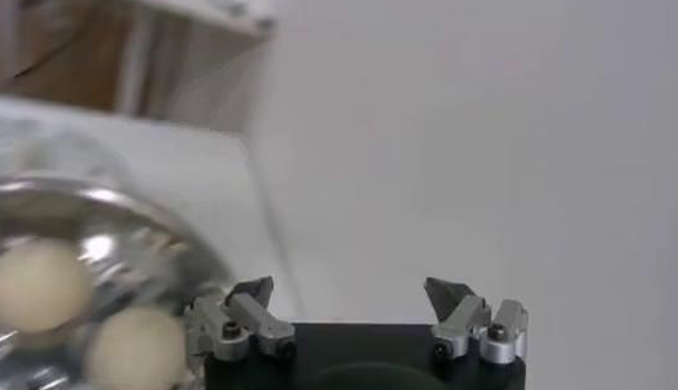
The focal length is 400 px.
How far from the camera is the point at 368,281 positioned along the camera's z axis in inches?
19.96

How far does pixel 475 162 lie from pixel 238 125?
647mm

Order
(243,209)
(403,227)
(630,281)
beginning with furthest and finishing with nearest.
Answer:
(243,209) > (403,227) > (630,281)

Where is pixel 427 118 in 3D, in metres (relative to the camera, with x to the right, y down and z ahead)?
(0.097, -0.085, 0.444)

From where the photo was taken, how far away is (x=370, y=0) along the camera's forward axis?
0.550 m

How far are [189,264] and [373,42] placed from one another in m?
0.367

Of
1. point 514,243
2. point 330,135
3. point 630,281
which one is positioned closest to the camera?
point 630,281

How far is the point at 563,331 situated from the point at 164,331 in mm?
312

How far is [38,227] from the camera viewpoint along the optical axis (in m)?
0.348

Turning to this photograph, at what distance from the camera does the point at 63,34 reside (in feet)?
4.422

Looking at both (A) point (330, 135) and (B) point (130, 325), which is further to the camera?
(A) point (330, 135)

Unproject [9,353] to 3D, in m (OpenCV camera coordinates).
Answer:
(-0.265, 0.127, 0.317)

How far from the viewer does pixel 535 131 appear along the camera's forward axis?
1.109 feet

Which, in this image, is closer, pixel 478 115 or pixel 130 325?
pixel 130 325

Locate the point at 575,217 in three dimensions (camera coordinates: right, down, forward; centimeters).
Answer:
(17.9, 1.7, 30.6)

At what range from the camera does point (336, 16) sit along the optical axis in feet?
2.032

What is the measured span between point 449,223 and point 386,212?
9.9 centimetres

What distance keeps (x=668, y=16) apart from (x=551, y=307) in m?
0.218

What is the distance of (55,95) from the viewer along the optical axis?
4.592 ft

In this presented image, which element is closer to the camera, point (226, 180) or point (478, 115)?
point (478, 115)

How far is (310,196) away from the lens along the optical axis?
2.098 ft

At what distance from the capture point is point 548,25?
1.095ft

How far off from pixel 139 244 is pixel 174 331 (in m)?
0.092
